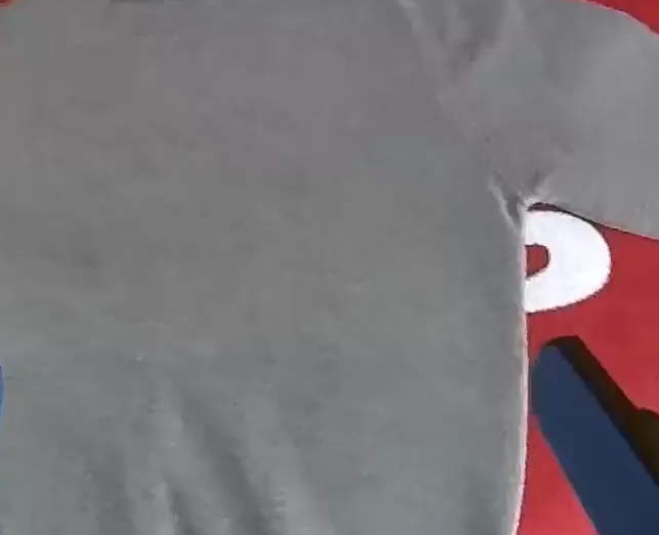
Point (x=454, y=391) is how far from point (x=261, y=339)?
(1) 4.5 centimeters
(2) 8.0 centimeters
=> 2
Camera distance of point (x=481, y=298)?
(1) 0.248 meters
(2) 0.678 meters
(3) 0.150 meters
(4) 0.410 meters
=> 1
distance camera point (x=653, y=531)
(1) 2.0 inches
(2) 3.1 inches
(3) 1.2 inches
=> 2
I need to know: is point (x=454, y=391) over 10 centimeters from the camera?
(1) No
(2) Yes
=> 2
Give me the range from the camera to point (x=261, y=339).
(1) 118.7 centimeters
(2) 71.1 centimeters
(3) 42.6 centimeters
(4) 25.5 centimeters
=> 4
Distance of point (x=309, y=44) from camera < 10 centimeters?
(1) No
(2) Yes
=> 1
